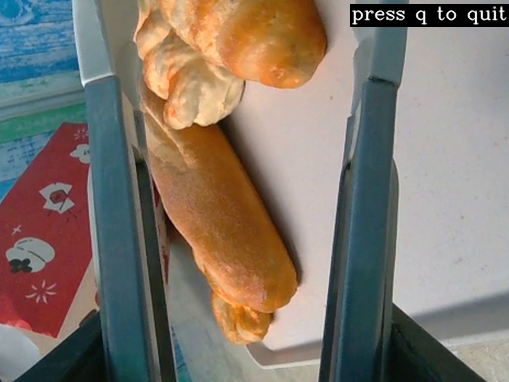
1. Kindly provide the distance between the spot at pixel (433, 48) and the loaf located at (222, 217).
152 millimetres
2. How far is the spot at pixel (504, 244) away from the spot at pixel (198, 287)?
440 millimetres
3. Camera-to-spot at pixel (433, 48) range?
130 millimetres
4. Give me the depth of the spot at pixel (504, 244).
131 millimetres
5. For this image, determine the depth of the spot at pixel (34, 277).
362 millimetres
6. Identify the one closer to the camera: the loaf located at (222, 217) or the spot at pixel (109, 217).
the spot at pixel (109, 217)
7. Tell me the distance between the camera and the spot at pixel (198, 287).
535 millimetres
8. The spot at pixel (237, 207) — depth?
253 millimetres
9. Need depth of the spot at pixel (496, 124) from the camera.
121 millimetres
